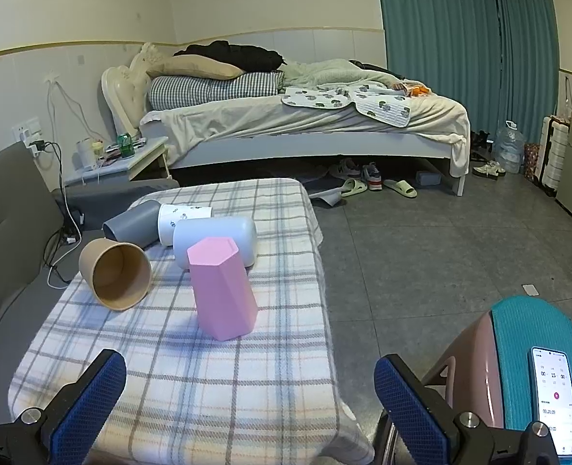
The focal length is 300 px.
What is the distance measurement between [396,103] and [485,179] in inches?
45.70

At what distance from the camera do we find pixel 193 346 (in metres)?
0.292

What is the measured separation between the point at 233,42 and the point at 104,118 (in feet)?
5.652

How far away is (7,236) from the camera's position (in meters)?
0.661

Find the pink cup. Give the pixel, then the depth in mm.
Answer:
(222, 288), 274 mm

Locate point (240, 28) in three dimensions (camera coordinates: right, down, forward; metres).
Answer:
(-0.381, -2.047, 2.456)

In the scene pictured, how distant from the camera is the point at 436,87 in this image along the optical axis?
106.91 inches

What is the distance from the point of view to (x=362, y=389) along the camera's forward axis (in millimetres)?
739

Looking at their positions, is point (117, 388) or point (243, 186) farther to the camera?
point (243, 186)

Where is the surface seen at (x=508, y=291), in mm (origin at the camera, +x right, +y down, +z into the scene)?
(957, 209, 998)

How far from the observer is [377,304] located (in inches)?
39.75

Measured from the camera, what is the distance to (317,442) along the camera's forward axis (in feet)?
0.652

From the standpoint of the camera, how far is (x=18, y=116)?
0.794m

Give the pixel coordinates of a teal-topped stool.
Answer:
(543,325)

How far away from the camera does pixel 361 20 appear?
7.872 feet

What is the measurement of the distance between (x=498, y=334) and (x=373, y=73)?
1925 millimetres

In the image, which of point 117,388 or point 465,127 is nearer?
point 117,388

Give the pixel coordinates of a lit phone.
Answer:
(554, 401)

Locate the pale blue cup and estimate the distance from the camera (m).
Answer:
[214,227], 0.375 m

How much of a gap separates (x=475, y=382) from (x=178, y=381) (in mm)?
359

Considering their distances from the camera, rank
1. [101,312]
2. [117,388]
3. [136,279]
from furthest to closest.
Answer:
[136,279], [101,312], [117,388]
